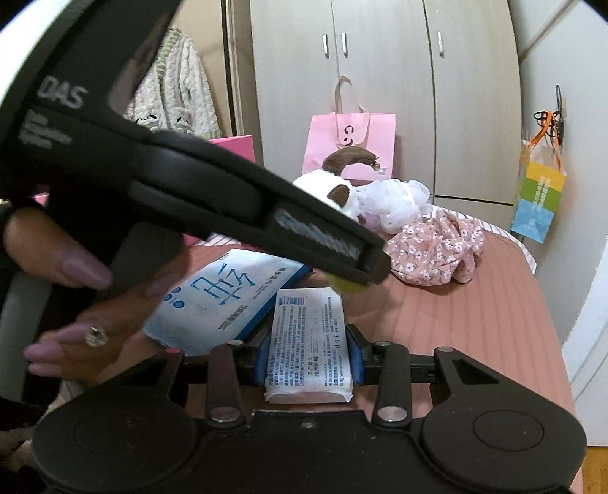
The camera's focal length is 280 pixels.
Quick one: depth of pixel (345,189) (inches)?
9.0 in

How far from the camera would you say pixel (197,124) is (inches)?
43.4 in

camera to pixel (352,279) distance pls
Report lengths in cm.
9.1 cm

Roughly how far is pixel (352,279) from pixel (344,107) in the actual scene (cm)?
104.3 cm

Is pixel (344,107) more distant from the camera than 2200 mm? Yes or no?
no

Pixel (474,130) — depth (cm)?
80.6 cm

